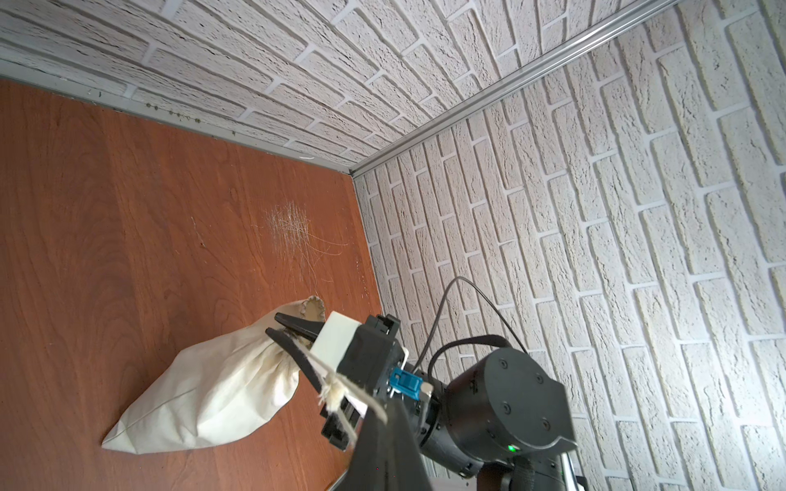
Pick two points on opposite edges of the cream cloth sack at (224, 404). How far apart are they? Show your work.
Real size ≈ 10.9 cm
Edges: (198, 344), (240, 438)
Apparent size = √((240 − 198)² + (438 − 344)²) = 103 px
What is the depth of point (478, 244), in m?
0.748
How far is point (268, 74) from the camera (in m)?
0.495
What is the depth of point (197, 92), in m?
0.489
